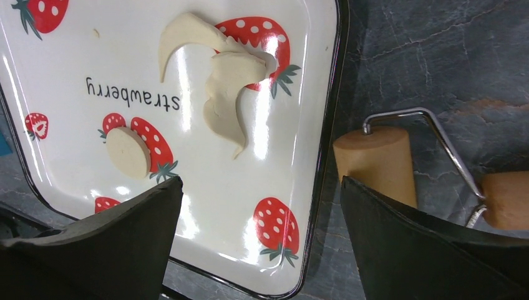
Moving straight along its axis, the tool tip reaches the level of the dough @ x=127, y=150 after 80 mm.
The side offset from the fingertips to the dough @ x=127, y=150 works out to 128 mm left.
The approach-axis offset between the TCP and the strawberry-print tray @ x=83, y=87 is 126 mm.
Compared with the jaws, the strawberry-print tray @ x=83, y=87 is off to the left.
